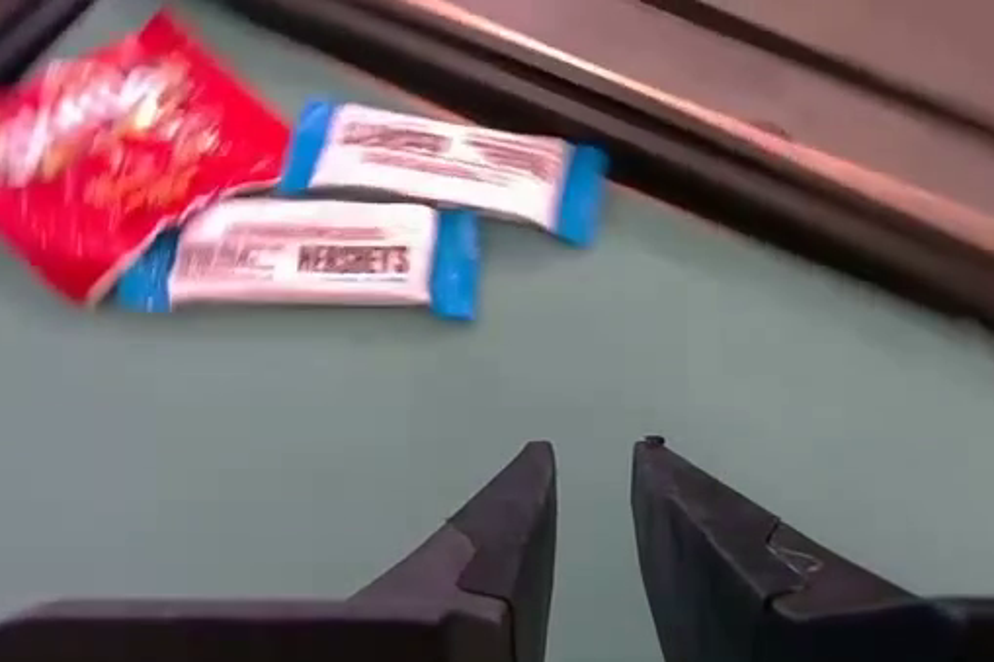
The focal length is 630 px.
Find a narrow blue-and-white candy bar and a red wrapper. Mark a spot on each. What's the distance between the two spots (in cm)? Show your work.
Narrow blue-and-white candy bar: at (528, 178), depth ~ 19.1 cm
Red wrapper: at (90, 153), depth ~ 18.4 cm
Difference across the image ~ 12.9 cm
Depth difference = 19.1 - 18.4 = 0.7 cm
Straight-line distance = sqrt(difference across the image**2 + depth difference**2) = sqrt(12.9**2 + 0.7**2) = 12.9 cm
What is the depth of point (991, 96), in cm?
22.3
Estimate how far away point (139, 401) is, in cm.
17.1
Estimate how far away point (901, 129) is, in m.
0.22
